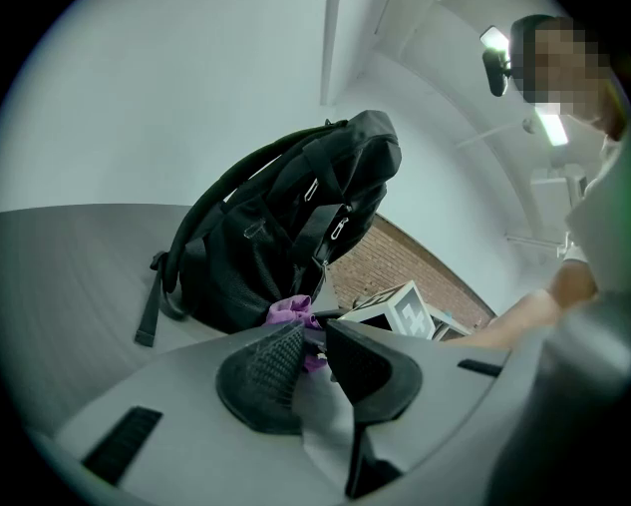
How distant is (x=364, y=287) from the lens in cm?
204.9

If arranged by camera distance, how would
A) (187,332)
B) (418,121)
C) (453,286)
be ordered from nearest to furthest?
1. (187,332)
2. (418,121)
3. (453,286)

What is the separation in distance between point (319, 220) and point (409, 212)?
2.00 m

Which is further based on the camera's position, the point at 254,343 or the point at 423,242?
the point at 423,242

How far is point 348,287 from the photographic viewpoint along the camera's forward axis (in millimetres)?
2047

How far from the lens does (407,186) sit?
160.5 cm

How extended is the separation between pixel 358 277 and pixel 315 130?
6.486 ft

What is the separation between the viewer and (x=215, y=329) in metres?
0.21

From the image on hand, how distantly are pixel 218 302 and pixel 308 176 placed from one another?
217mm

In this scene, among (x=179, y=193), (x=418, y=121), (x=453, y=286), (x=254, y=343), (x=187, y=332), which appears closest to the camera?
(x=254, y=343)

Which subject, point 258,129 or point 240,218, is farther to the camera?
point 258,129

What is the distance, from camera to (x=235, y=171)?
0.20 metres

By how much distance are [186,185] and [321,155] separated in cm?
68.3

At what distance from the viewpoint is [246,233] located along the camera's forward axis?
0.18 m

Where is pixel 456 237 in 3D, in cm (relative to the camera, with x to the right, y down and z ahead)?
(211.7, -22.1, 176.6)

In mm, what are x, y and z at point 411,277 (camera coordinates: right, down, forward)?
(1431, 383, 2021)

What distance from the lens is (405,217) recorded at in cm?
171.1

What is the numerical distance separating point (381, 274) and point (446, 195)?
1.48 meters

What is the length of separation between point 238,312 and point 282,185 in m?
0.20

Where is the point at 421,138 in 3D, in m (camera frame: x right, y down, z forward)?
(1.396, -1.500, 1.424)

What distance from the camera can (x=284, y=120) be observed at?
88.6 cm

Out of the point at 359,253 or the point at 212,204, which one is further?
the point at 359,253

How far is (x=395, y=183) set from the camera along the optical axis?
160.1 centimetres
